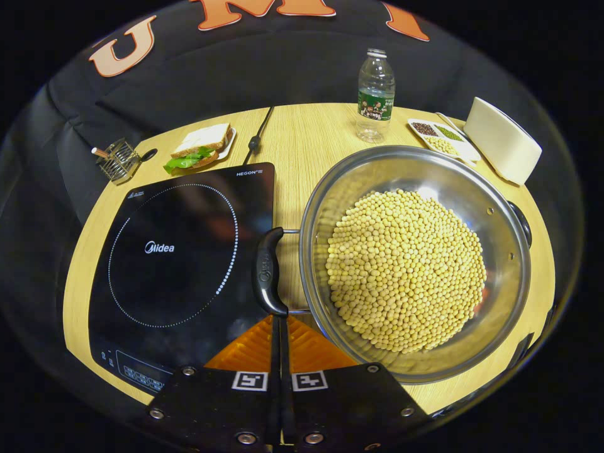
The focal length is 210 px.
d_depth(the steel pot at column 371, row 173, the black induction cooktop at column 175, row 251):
4 centimeters
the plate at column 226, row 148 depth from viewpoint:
34 centimeters
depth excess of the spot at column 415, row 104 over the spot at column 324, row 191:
28 centimeters
